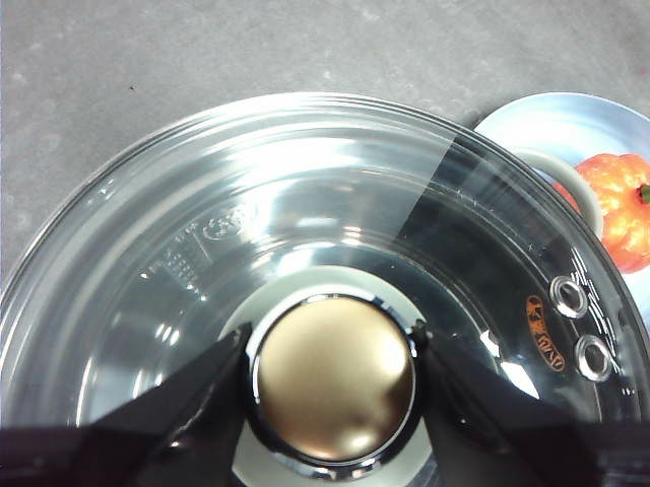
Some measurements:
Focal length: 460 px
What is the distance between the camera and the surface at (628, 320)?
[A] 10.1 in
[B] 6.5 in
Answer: B
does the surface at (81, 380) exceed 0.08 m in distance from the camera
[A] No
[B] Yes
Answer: B
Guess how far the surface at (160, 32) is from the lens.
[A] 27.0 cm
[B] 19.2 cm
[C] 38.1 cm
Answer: C
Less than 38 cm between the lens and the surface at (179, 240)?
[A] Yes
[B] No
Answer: A
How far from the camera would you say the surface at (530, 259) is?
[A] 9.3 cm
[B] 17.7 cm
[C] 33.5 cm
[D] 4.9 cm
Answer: B
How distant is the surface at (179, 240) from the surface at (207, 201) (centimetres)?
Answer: 1.8 cm.
